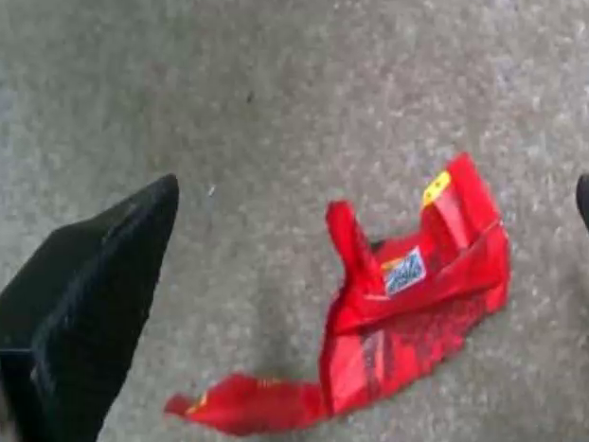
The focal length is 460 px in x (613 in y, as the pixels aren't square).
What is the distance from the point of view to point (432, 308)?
0.146 meters

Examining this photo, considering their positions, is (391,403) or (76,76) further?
(76,76)

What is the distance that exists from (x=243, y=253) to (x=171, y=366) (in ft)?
0.127

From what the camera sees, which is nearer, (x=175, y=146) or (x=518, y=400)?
(x=518, y=400)

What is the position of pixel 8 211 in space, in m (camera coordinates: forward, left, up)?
(0.195, 0.113, 0.003)

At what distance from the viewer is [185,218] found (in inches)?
7.07

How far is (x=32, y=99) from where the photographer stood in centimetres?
20.2

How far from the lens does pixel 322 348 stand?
0.154m

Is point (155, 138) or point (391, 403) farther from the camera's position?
point (155, 138)

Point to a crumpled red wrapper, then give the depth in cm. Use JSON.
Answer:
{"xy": [411, 300], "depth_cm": 14.4}

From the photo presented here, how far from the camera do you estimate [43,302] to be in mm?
82

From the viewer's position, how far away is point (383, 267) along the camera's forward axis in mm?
151

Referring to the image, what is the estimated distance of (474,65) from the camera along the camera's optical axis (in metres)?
0.168

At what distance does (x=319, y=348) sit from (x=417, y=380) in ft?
0.111

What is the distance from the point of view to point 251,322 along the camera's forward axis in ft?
0.550

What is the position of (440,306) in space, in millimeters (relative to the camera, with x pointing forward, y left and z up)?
(146, -47, -20)

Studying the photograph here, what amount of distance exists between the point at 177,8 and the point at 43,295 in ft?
0.453

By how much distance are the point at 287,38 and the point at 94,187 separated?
0.088 m
